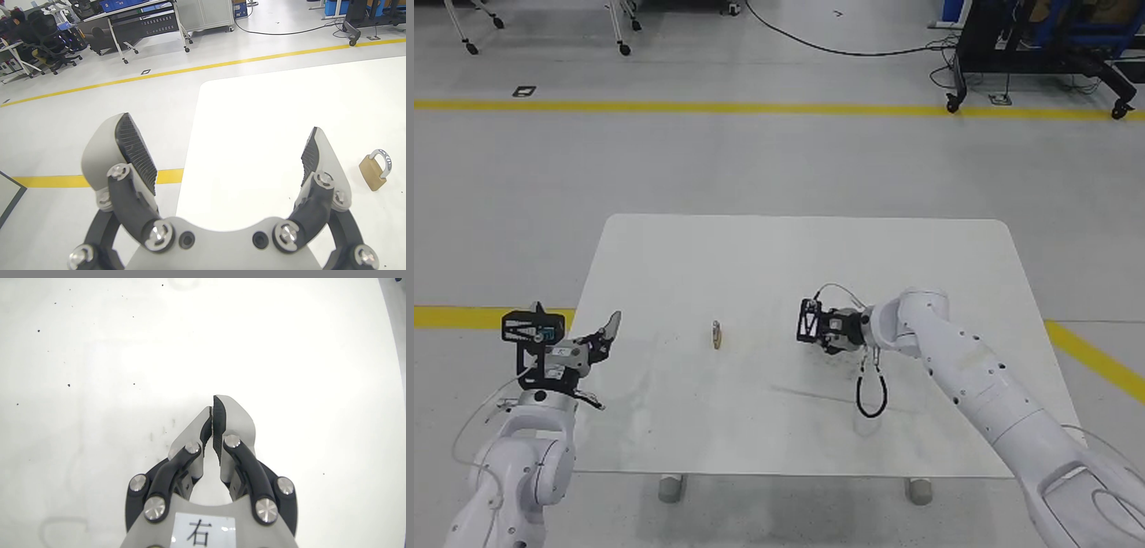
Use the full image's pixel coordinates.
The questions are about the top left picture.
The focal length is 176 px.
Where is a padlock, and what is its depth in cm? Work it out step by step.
Position in the image: (375, 173)
Opposite edges: (368, 155), (385, 182)
Span in pixels = √((385 − 368)² + (182 − 155)²) = 32 px
Real span ≈ 4.2 cm
Depth = focal length × real span ÷ span in pixels = 176 × 4.2 ÷ 32 = 23.1 cm
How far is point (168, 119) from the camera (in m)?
1.58
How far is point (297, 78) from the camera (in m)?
0.47
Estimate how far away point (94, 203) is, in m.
1.09
